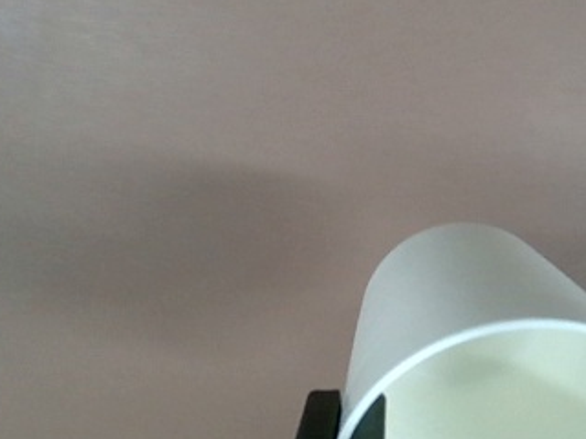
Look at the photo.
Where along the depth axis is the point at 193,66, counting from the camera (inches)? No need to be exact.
I'd estimate 12in.

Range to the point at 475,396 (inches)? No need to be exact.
Around 8in.

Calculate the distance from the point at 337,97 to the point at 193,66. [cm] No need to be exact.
That's roughly 6cm.

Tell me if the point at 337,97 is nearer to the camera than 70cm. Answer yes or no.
Yes.

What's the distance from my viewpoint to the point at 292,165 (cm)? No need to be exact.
32cm, roughly.

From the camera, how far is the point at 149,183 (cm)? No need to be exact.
I'd estimate 32cm.

